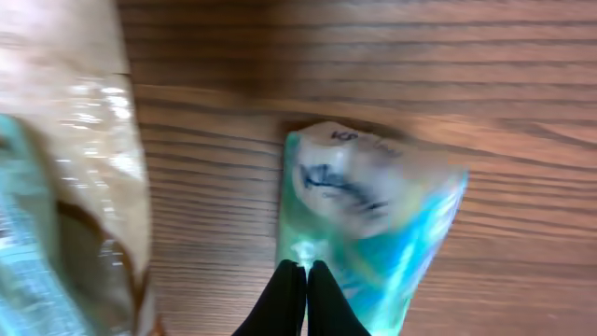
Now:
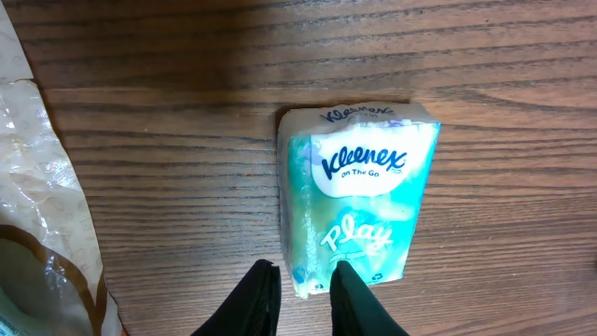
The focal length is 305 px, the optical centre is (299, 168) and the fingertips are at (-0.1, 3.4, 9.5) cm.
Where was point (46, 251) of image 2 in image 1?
[104, 234]
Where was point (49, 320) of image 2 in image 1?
[98, 299]
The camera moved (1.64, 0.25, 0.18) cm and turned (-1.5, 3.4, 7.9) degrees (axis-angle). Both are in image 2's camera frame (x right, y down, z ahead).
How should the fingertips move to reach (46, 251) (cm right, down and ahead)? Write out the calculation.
Match in image 1: (104, 234)
Lens distortion: small
With the camera's turn undone = (104, 234) rotated by (1.5, -3.4, -7.9) degrees = (90, 256)
Disparity in x = 90 - 46 = 44 px
Pixels from centre = 90 - 299 = -209 px
Depth = (focal length * move right - pixels from centre * move ahead) / disparity = (305 * 1.64 - (-209) * 0.18) / 44 = (500.2 - (-37.62)) / 44 = 537.82 / 44 = 12.2 cm
Right of the camera ≈ -10.3 cm
Down from the camera ≈ 3.4 cm
From the fingertips = (right, down, depth) - fingertips = (-10.3, 3.4, 12.2) - (-0.1, 3.4, 9.5) = (-10.2, 0.0, 2.7) cm
Is that point where the fingertips would close? no
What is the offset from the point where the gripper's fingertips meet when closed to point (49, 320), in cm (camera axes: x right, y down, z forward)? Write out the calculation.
Match in image 1: (98, 299)
Lens distortion: small
With the camera's turn undone = (98, 299) rotated by (1.5, -3.4, -7.9) degrees = (94, 323)
Disparity in x = 94 - 49 = 45 px
Pixels from centre = 94 - 299 = -205 px
Depth = (focal length * move right - pixels from centre * move ahead) / disparity = (305 * 1.64 - (-205) * 0.18) / 45 = (500.2 - (-36.9)) / 45 = 537.1 / 45 = 11.9 cm
Right of the camera ≈ -9.9 cm
Down from the camera ≈ 6.0 cm
From the fingertips = (right, down, depth) - fingertips = (-9.9, 6.0, 11.9) - (-0.1, 3.4, 9.5) = (-9.8, 2.6, 2.4) cm
Is that point where the fingertips would close? no
